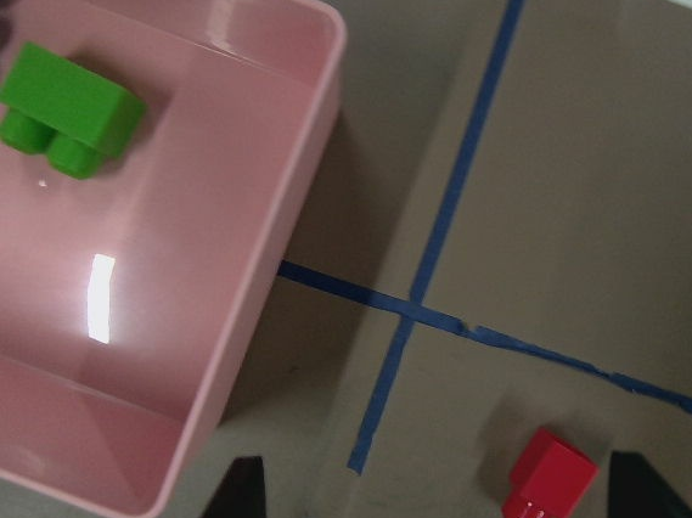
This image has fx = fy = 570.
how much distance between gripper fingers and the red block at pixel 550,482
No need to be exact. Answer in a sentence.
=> The gap between the jaw tips and the red block at pixel 550,482 is about 0.19 m.
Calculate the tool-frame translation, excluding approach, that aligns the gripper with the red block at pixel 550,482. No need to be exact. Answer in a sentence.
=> It's 0.08 m to the right and 0.08 m down in the gripper's frame.
